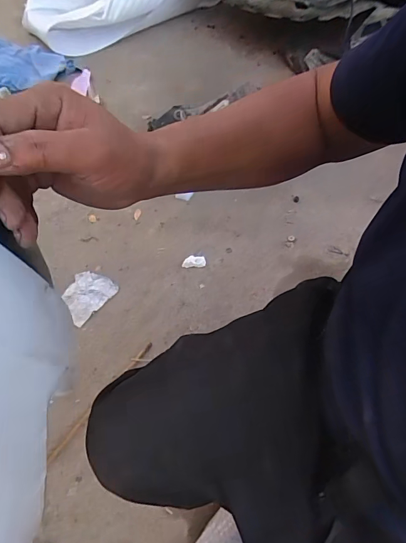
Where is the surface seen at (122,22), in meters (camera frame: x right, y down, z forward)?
(-0.431, -1.327, 2.016)

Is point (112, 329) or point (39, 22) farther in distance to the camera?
point (39, 22)

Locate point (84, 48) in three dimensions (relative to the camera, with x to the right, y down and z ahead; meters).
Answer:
(-0.633, -1.191, 2.018)

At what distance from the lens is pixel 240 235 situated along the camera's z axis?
1.160 meters

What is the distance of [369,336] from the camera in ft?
1.054

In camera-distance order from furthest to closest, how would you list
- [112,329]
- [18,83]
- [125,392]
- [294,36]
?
[18,83] > [294,36] > [112,329] > [125,392]

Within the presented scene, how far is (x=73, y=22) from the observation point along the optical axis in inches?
79.01

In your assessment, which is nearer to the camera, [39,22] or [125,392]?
[125,392]

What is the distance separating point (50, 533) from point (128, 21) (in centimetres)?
223.5

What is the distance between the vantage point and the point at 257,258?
1.084 meters

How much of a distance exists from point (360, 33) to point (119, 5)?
48.90 inches

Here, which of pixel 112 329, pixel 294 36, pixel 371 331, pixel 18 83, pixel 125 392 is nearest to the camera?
pixel 371 331

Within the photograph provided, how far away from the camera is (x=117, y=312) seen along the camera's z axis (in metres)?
1.028

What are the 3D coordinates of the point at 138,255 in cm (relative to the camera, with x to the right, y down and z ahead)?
(-19.0, -4.6, 113.4)

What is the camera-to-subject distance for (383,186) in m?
1.198

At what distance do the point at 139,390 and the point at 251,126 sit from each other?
33.4 centimetres

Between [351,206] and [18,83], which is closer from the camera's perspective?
[351,206]

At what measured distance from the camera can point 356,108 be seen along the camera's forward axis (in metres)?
0.370

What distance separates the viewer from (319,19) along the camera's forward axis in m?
1.487

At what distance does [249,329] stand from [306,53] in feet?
4.972

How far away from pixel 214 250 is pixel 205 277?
0.410 ft

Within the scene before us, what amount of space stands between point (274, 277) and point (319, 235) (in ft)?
0.725

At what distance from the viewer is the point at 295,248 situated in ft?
3.659
